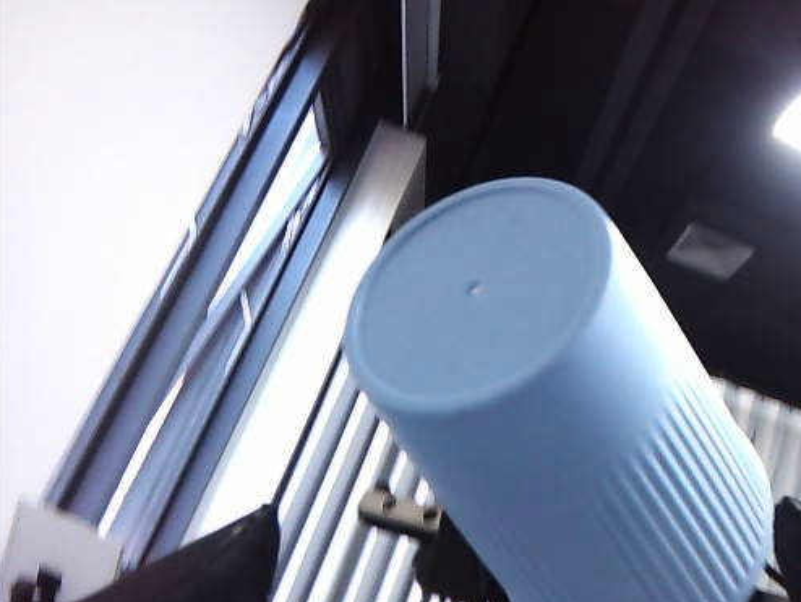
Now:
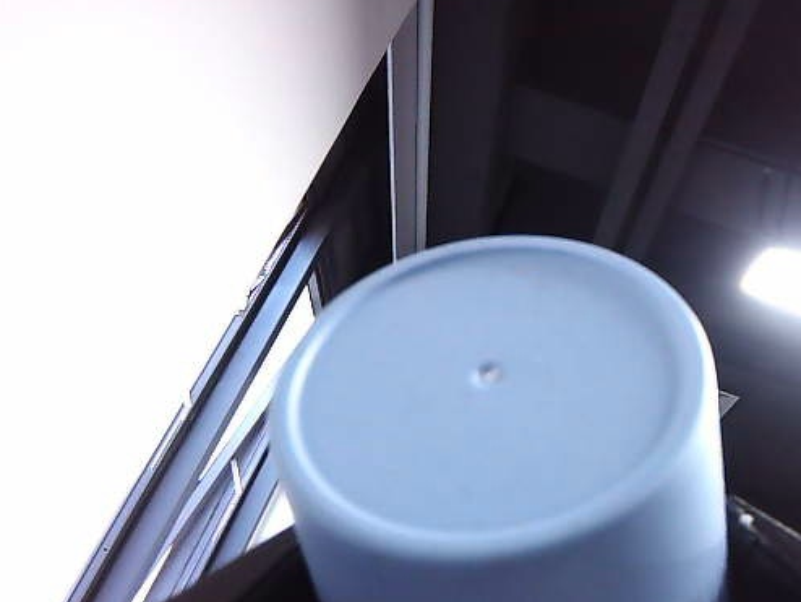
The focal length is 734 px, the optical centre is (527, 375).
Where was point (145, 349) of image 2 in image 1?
[145, 172]
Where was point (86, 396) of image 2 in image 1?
[88, 219]
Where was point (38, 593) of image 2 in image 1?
[56, 412]
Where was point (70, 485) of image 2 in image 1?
[80, 310]
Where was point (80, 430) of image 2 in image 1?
[85, 254]
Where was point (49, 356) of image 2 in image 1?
[47, 175]
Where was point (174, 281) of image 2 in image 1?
[171, 98]
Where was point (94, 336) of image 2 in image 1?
[92, 156]
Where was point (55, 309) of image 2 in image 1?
[49, 124]
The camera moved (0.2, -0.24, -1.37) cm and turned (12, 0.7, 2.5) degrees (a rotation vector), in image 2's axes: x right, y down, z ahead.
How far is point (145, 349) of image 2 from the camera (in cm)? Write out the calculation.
In image 1: (145, 172)
Lens distortion: small
Without the rotation = (145, 172) rotated by (-12, -0.7, -2.5) degrees = (141, 346)
Parallax in x = 141 - 145 = -4 px, too small to triangulate
Depth ~ 117.7 cm
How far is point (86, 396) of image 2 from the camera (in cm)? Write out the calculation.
In image 1: (88, 219)
Lens distortion: small
Without the rotation = (88, 219) rotated by (-12, -0.7, -2.5) degrees = (81, 394)
Parallax in x = 81 - 86 = -5 px, too small to triangulate
Depth ~ 108.5 cm
